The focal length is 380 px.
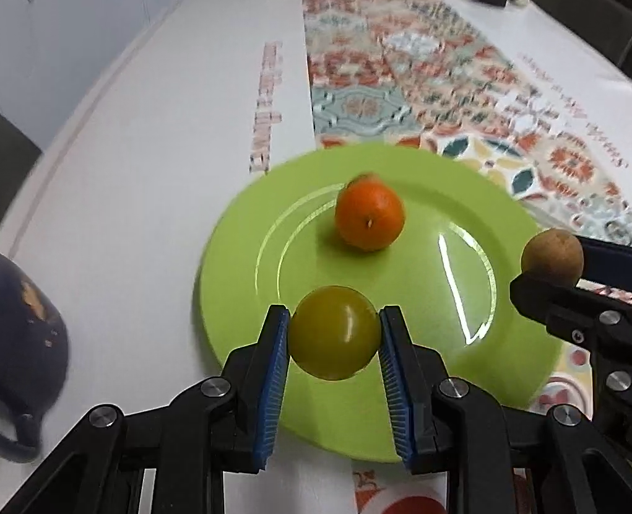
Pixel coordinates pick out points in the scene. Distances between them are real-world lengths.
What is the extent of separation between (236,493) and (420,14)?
693 mm

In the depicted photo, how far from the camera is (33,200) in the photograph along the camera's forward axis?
0.915 ft

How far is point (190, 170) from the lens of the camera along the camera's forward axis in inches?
11.63

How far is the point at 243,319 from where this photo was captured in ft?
0.650

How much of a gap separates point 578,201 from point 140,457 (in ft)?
1.121

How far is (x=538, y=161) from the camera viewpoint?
30.0 cm

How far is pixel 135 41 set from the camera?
50.3 cm

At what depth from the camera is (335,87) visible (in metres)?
0.374

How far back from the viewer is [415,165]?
0.267 metres

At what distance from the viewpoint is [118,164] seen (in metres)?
0.305

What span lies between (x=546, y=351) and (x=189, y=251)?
0.746 ft

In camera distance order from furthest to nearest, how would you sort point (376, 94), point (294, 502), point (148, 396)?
point (376, 94)
point (148, 396)
point (294, 502)

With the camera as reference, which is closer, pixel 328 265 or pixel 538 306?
pixel 538 306

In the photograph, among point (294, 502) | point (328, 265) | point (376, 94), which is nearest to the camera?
point (294, 502)

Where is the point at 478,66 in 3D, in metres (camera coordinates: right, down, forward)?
(0.211, -0.244, 0.417)

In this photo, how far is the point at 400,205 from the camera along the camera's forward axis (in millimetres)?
221

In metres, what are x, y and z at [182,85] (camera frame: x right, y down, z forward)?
(-0.157, -0.194, 0.388)

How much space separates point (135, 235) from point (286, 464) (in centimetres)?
18.5

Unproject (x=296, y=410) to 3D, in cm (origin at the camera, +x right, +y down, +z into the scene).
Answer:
(-1.0, 7.1, 16.7)

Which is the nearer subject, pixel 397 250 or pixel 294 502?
pixel 294 502

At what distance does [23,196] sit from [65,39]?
979mm

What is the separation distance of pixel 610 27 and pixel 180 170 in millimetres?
836

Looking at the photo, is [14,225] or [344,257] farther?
[14,225]
